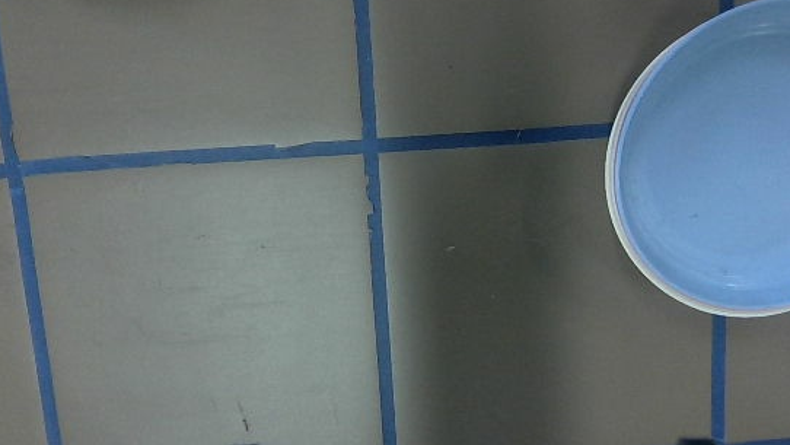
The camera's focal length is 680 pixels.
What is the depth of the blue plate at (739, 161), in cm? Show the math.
True size ≈ 20.2 cm
Opposite edges: (740, 8), (740, 315)
Size in the image = 315 − 8 = 307 px
Distance = focal length × true size / size in the image = 680 × 20.2 / 307 = 44.7 cm
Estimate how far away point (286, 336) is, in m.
0.49
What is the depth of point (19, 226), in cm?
47.4
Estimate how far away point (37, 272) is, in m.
0.48
